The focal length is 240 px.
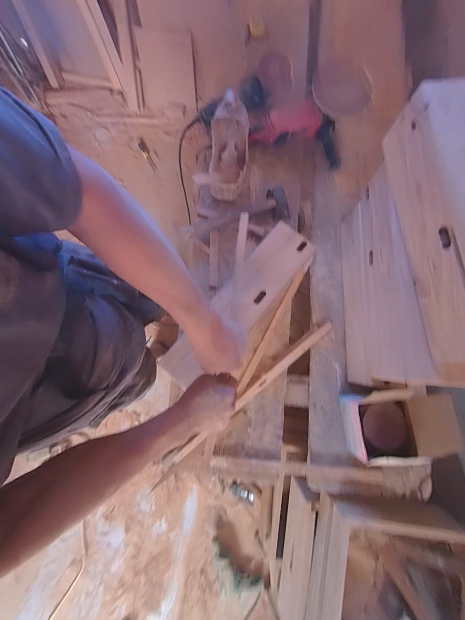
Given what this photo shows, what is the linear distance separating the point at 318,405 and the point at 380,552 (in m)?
0.37

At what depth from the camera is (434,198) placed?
0.40 metres

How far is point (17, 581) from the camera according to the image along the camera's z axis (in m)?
1.11

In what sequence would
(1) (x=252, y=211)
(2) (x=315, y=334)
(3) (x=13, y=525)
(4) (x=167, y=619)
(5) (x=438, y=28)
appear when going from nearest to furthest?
(3) (x=13, y=525) → (2) (x=315, y=334) → (1) (x=252, y=211) → (5) (x=438, y=28) → (4) (x=167, y=619)

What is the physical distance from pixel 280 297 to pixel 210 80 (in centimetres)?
165.4

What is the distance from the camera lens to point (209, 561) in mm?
1101

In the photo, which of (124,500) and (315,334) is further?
(124,500)

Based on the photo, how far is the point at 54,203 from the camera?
201mm

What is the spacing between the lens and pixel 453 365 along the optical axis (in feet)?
1.29

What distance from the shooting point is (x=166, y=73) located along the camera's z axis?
1583mm

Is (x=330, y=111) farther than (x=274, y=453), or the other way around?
(x=330, y=111)

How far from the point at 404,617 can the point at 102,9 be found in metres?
3.08

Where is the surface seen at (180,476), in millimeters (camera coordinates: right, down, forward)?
(-262, 836, 1200)

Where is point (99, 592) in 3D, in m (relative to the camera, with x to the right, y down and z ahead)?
(-0.603, 1.282, 1.088)

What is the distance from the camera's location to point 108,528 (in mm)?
1156

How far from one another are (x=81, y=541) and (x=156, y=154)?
2285 millimetres

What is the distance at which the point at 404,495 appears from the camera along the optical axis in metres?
0.57

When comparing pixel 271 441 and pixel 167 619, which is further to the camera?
pixel 167 619

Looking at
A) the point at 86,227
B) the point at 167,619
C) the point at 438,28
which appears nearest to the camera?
the point at 86,227

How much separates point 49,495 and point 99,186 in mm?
369

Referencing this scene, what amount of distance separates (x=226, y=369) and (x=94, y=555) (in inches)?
55.60

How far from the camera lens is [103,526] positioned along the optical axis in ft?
3.80

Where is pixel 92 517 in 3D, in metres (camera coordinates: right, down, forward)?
(-0.686, 1.022, 1.178)
